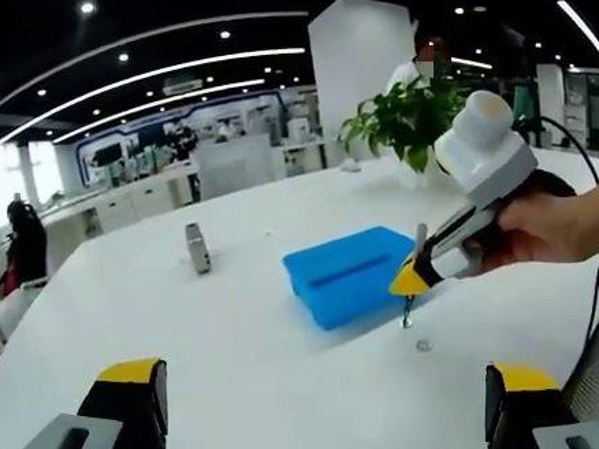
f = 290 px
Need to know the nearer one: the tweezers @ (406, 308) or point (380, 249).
I'd say the tweezers @ (406, 308).

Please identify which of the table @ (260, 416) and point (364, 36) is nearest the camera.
The table @ (260, 416).

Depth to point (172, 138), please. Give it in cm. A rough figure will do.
I'd estimate 470 cm.

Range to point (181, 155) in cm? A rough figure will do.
About 476 cm.

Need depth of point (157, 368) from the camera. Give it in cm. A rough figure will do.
9 cm from the camera.

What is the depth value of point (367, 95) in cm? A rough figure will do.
It's about 296 cm away.

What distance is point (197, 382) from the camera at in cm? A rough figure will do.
That's 27 cm.

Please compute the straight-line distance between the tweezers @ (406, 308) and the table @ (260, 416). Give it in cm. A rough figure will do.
They're about 20 cm apart.

